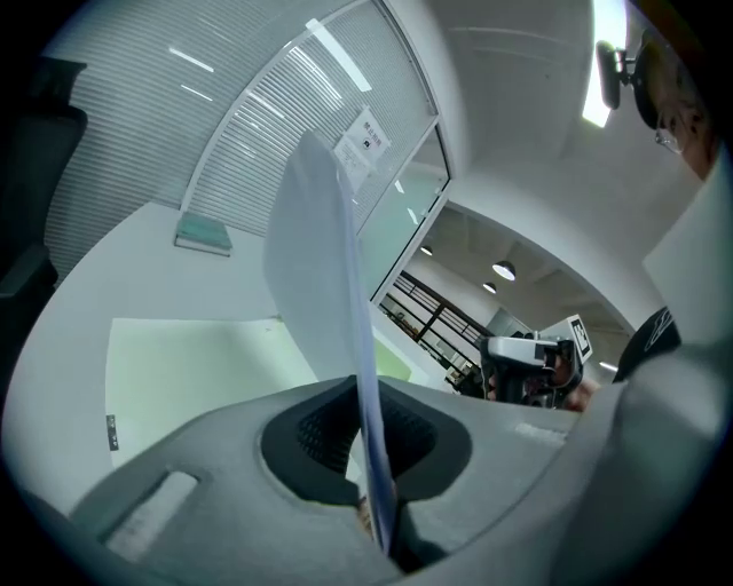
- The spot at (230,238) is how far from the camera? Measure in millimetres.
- 583 mm
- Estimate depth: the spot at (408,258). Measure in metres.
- 2.203 m
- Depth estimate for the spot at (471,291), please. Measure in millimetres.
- 5326 mm
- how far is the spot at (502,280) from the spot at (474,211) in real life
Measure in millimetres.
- 4283 mm
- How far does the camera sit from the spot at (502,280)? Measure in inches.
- 188.0 in
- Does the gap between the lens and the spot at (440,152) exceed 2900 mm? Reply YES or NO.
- NO
